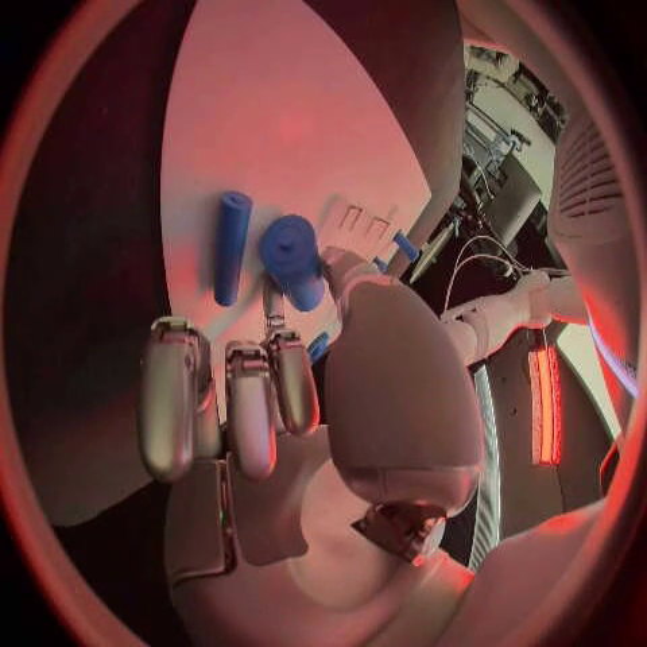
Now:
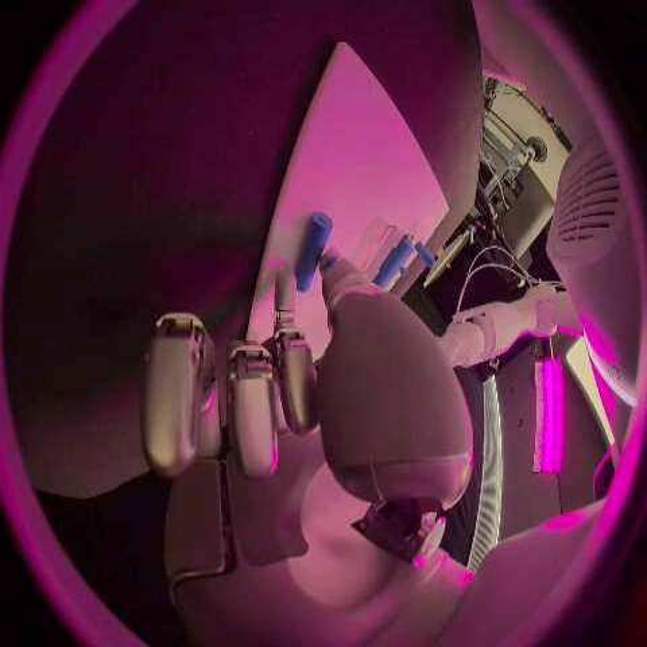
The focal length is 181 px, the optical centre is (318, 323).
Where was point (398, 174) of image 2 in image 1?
[357, 136]
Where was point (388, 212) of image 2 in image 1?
[351, 190]
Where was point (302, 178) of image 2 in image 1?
[191, 146]
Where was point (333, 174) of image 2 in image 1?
[243, 133]
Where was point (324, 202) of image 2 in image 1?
[237, 177]
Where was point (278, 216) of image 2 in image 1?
[167, 207]
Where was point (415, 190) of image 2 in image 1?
[387, 163]
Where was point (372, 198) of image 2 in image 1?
[321, 169]
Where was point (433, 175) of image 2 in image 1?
[409, 147]
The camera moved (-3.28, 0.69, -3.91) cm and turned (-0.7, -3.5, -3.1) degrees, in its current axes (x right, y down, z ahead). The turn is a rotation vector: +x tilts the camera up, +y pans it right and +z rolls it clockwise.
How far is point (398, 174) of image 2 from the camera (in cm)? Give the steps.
In image 1: (357, 136)
Lens distortion: too large to triangulate
Estimated depth ≈ 12.7 cm
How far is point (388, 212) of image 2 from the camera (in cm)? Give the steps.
In image 1: (351, 190)
Lens distortion: too large to triangulate
Estimated depth ≈ 16.1 cm
